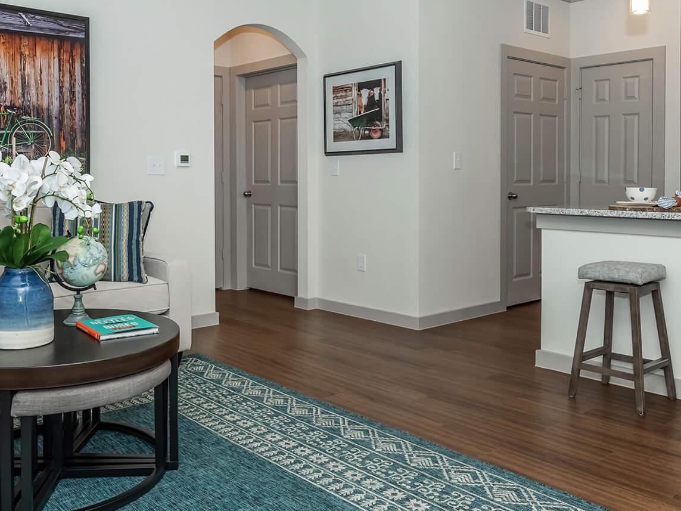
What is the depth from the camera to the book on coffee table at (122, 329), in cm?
250.0
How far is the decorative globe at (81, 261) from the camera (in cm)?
252.7
